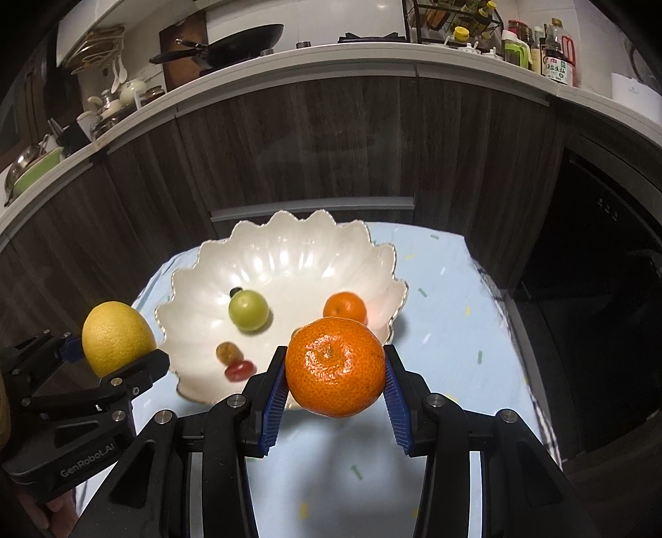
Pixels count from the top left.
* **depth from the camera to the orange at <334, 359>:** 9.4 cm.
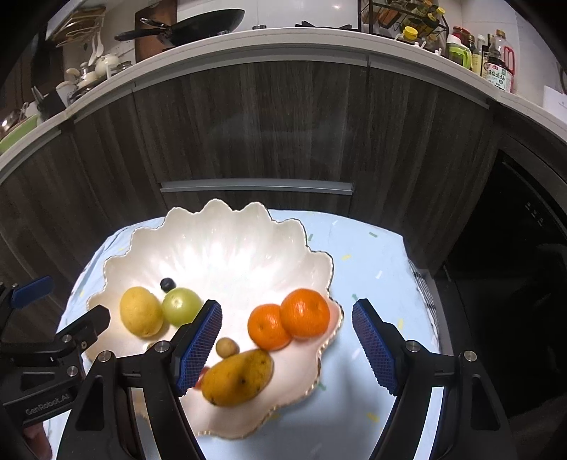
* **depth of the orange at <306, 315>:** 17.5 cm.
